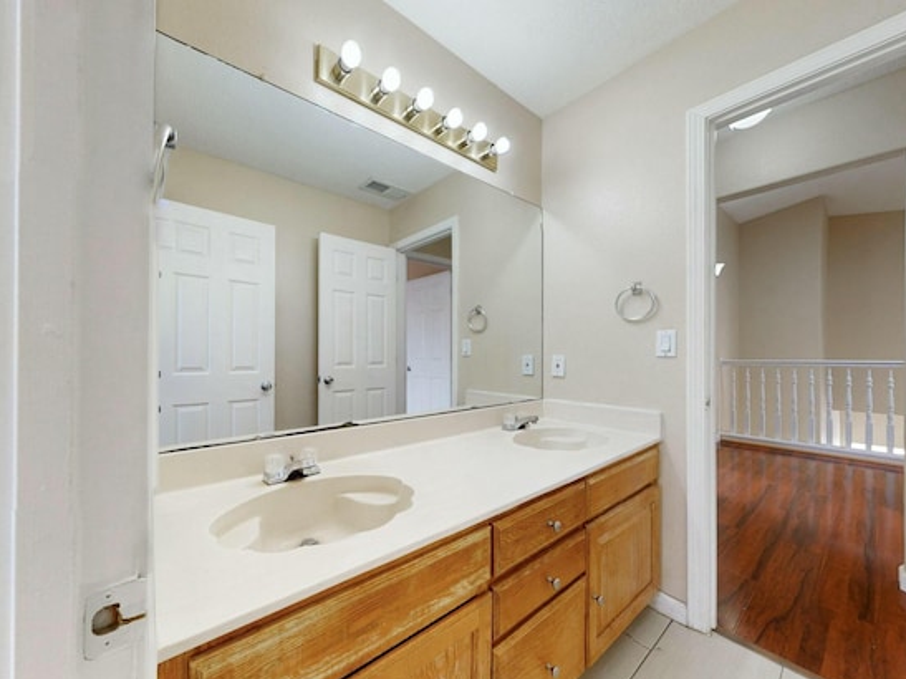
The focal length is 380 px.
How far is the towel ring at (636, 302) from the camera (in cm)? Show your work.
Opposite edges: (620, 318), (654, 292)
True span: about 18.4 cm
Span in the image = sqrt((654 - 620)^2 + (318 - 292)^2) = 43 px
Distance from the camera = focal length * true span / span in the image = 380 * 18.4 / 43 = 162.6 cm
